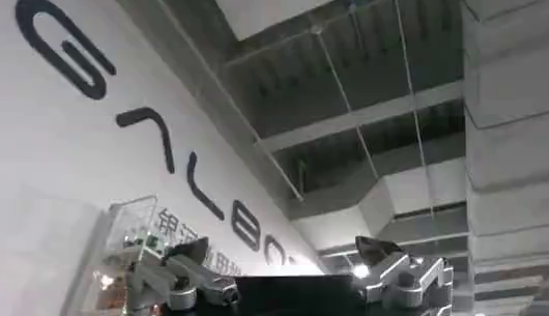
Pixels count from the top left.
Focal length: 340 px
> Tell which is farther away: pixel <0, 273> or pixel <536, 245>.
pixel <536, 245>
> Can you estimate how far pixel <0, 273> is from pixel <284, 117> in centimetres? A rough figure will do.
148 centimetres
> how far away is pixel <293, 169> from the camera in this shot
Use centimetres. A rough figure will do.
221 centimetres
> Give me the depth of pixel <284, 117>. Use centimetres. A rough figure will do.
185 centimetres
